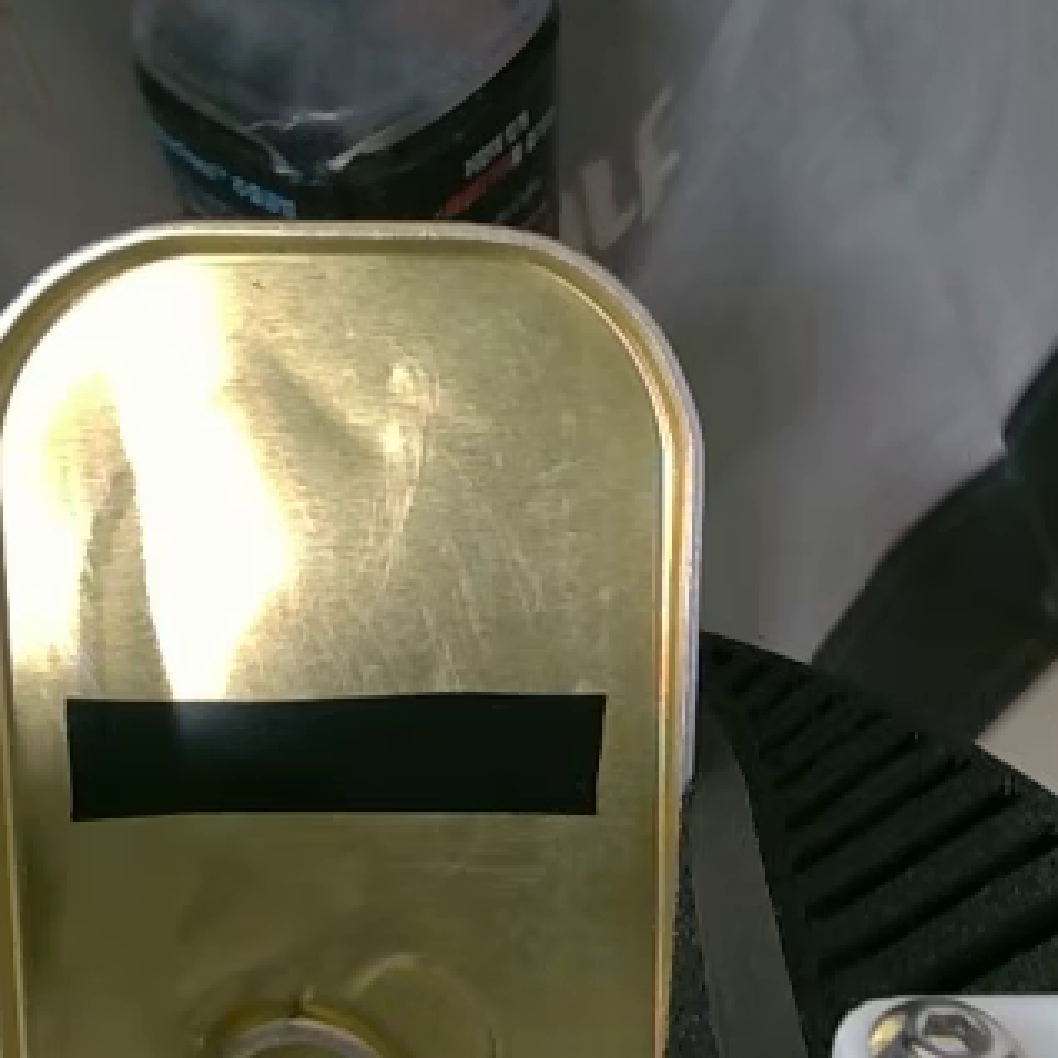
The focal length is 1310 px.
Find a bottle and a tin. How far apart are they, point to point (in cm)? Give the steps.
Bottle: pixel (344, 58), depth ≈ 21.0 cm
Tin: pixel (344, 953), depth ≈ 10.0 cm
Gap across the image ≈ 11.3 cm
Depth gap = 21.0 - 10.0 = 11.0 cm
Distance = √(gap across the image² + depth gap²) = √(11.3² + 11.0²) = 15.8 cm
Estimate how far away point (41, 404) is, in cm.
9.7
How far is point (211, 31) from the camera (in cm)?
21.4
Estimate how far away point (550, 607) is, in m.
0.099
